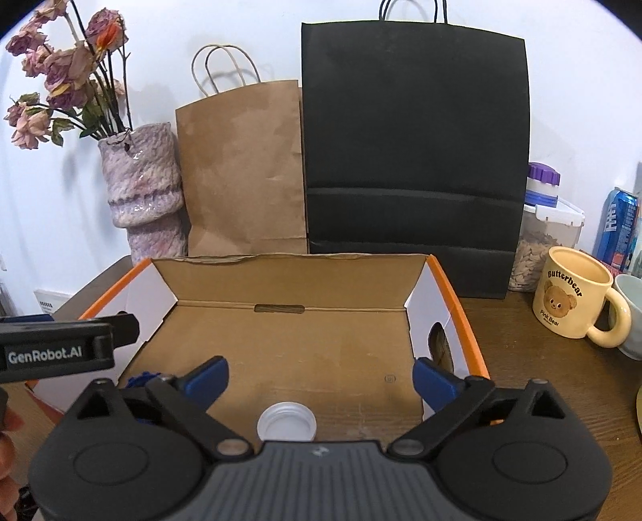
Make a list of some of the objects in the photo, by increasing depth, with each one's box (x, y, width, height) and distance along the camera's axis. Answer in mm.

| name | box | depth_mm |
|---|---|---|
| dark blue object | [412, 358, 53, 55] | 107 |
| white round lid | [257, 402, 60, 40] | 197 |
| purple lidded jar | [525, 162, 36, 46] | 271 |
| black paper bag | [302, 21, 228, 277] | 278 |
| clear plastic food container | [508, 198, 77, 94] | 296 |
| cardboard box | [33, 254, 455, 190] | 305 |
| textured ceramic vase | [98, 123, 88, 140] | 356 |
| brown paper bag | [176, 45, 131, 211] | 365 |

